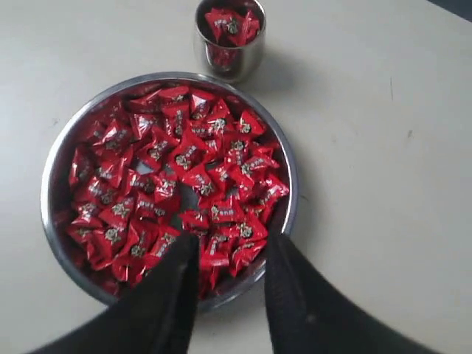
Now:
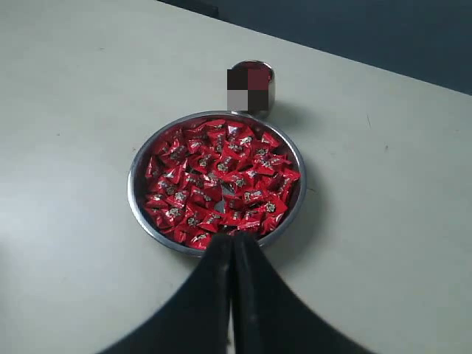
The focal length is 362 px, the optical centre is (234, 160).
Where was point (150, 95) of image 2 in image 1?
[80, 25]
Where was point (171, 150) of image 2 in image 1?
[107, 137]
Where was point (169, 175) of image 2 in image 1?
[106, 175]
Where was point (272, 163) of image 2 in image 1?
[252, 167]
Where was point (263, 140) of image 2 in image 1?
[242, 123]
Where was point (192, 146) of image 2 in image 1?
[140, 127]
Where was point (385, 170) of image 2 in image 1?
[402, 169]
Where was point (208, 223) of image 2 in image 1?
[159, 255]
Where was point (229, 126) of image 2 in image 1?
[195, 96]
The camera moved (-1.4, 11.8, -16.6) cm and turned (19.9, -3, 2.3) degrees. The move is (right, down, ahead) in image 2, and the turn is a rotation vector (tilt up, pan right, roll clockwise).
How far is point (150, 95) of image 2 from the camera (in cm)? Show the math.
Match in image 1: (80, 25)
Lens distortion: small
With the camera's turn undone = (80, 25) rotated by (-19.9, 3, -2.3) degrees = (108, 163)
Disparity in y = 163 - 95 = 68 px
Pixels from centre = 163 - 160 = 3 px
Depth = (focal length * move down - pixels from centre * move ahead) / disparity = (362 * 11.8 - 3 * (-16.6)) / 68 = (4271.6 - (-49.8)) / 68 = 4321.4 / 68 = 63.5 cm
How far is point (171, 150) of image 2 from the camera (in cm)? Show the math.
Match in image 1: (107, 137)
Lens distortion: small
With the camera's turn undone = (107, 137) rotated by (-19.9, 3, -2.3) degrees = (125, 270)
Disparity in y = 270 - 150 = 120 px
Pixels from centre = 270 - 160 = 110 px
Depth = (focal length * move down - pixels from centre * move ahead) / disparity = (362 * 11.8 - 110 * (-16.6)) / 120 = (4271.6 - (-1826)) / 120 = 6097.6 / 120 = 50.8 cm
